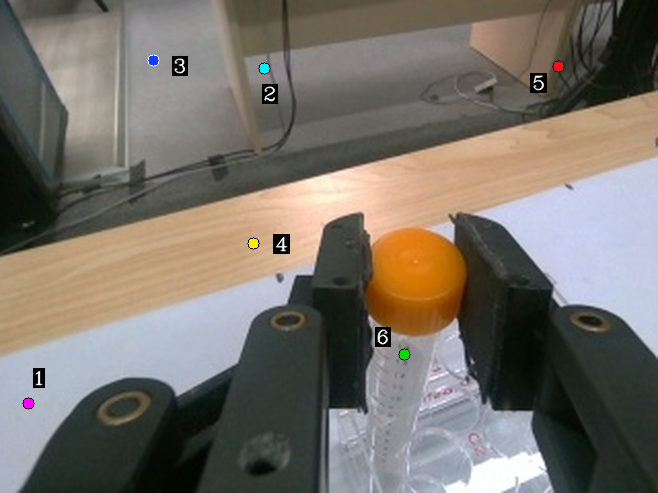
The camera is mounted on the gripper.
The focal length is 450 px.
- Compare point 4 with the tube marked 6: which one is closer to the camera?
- the tube marked 6
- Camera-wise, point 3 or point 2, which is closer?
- point 2
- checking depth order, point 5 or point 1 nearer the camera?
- point 1
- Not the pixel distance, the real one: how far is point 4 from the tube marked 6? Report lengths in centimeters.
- 21.8 cm
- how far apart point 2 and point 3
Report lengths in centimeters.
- 80.1 cm
